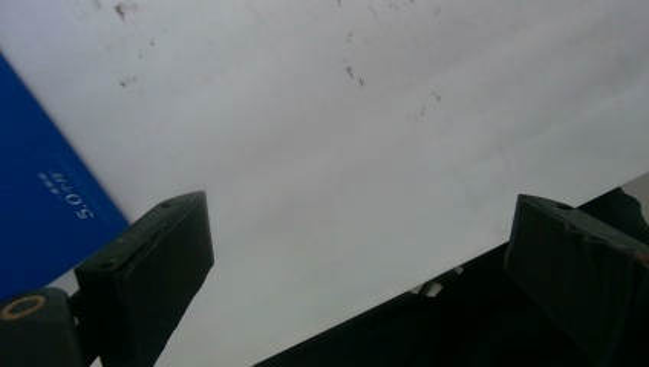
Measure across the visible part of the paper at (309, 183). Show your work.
Physical size ≈ 36.8 cm
Opposite edges: (101, 183), (622, 183)
Size in the image = 622 − 101 = 521 px
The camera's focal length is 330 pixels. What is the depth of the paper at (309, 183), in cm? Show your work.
Distance = focal length × physical size / size in the image = 330 × 36.8 / 521 = 23.3 cm
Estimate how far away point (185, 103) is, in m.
0.213
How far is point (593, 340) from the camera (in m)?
0.068
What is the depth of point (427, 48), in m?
0.214
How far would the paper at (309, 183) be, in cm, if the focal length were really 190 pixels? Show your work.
Distance = focal length × physical size / size in the image = 190 × 36.8 / 521 = 13.4 cm
